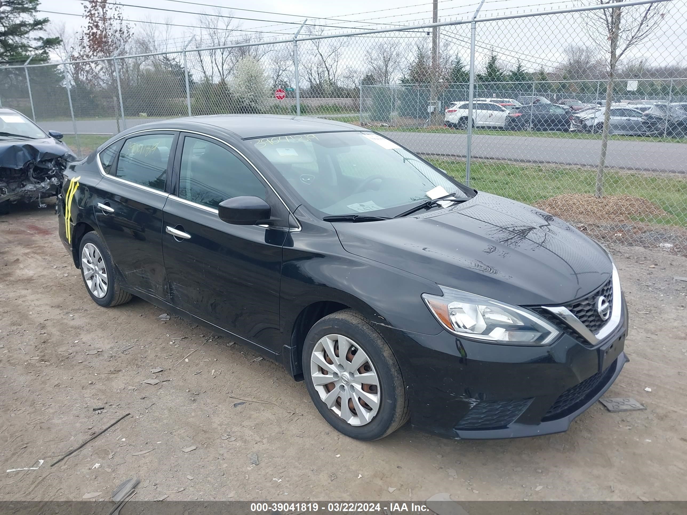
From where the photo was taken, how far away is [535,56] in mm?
6637

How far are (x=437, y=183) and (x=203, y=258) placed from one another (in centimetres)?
178

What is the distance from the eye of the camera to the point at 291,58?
8969mm

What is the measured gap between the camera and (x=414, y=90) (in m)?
8.34

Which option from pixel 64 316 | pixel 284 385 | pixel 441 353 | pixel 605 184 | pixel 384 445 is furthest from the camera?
pixel 605 184

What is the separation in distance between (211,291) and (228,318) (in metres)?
0.22

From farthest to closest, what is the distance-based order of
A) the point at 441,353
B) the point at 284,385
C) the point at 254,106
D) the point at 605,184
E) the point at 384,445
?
the point at 254,106, the point at 605,184, the point at 284,385, the point at 384,445, the point at 441,353

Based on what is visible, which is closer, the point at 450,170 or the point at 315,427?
the point at 315,427

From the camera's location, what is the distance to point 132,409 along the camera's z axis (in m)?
3.43

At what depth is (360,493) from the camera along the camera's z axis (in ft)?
8.75

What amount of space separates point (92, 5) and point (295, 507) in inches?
766

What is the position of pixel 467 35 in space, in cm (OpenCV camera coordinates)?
(148, -266, 650)

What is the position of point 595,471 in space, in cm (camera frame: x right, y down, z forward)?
(128, 109, 277)

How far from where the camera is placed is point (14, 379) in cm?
383

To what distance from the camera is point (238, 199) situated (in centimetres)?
320

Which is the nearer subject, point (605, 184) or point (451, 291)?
point (451, 291)

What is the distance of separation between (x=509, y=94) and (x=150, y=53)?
6742mm

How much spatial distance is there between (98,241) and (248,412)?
90.8 inches

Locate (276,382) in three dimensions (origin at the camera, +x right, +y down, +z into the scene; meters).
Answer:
(-0.46, 0.86, 3.72)

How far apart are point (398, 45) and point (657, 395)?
20.2 feet

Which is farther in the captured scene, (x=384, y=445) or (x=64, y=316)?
(x=64, y=316)

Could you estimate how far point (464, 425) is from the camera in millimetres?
2662

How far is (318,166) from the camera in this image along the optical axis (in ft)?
12.0
